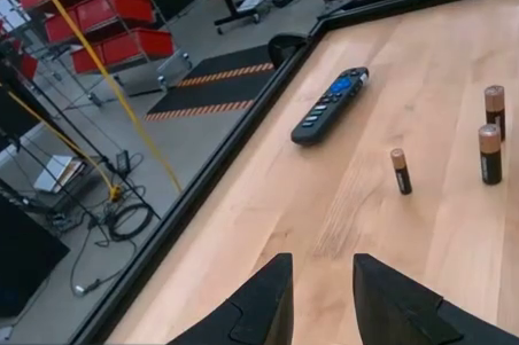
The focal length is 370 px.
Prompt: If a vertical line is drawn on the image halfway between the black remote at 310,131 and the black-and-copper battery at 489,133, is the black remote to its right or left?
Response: left

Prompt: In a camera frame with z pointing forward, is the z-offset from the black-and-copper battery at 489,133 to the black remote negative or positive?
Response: positive

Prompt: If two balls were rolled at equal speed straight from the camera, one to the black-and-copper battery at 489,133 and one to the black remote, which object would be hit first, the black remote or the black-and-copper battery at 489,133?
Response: the black-and-copper battery

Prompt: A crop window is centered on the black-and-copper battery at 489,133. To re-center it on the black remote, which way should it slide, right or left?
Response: left

